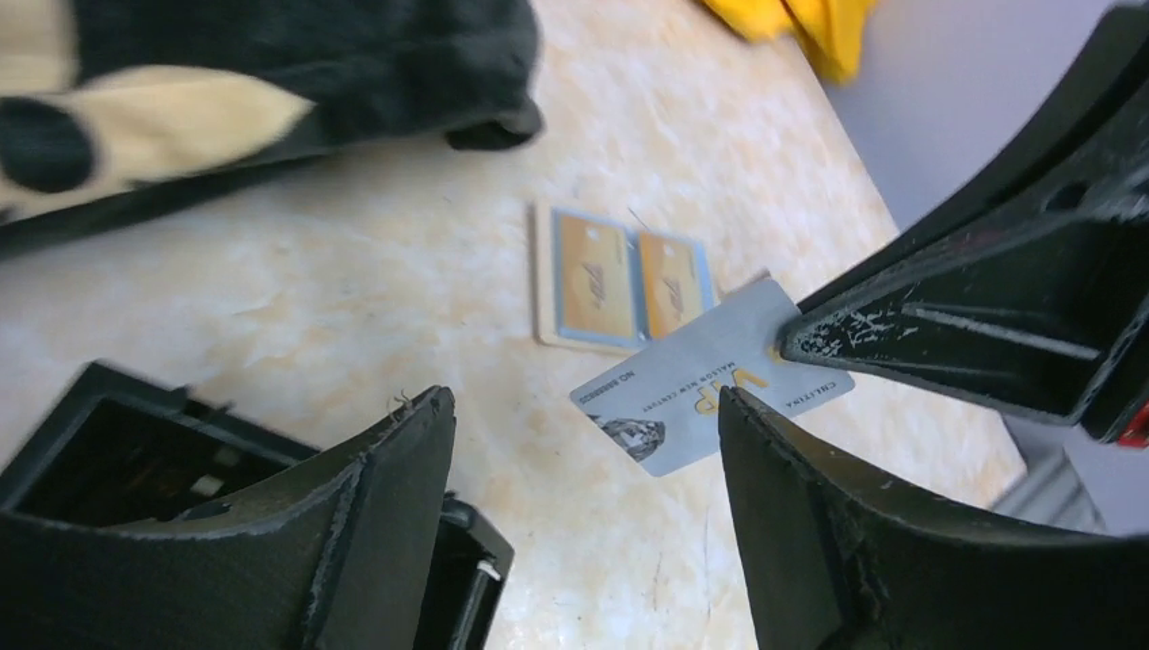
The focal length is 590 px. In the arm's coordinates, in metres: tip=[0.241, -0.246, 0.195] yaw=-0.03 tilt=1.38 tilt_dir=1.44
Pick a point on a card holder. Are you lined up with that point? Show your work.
Card holder: pixel (542, 271)
Spot straight below the gripper: (418, 515)
Gap right in the picture ≈ 0.058 m
Gap up in the picture ≈ 0.158 m
Picture right, in the arm's axes = (cos(yaw), sin(yaw)) = (cos(-0.03), sin(-0.03)) = (1.000, -0.030)
Picture up, in the arm's axes = (-sin(yaw), cos(yaw)) = (0.030, 1.000)
Move = gap right × picture right + gap up × picture up = 0.058 × (1.000, -0.030) + 0.158 × (0.030, 1.000) = (0.063, 0.156) m
New position = tip + move = (0.241, -0.246) + (0.063, 0.156) = (0.304, -0.090) m
Length of the move = √(0.063² + 0.156²) = 0.168 m
Lined up (within 0.02 m)? 0.168 ≥ 0.02, so no
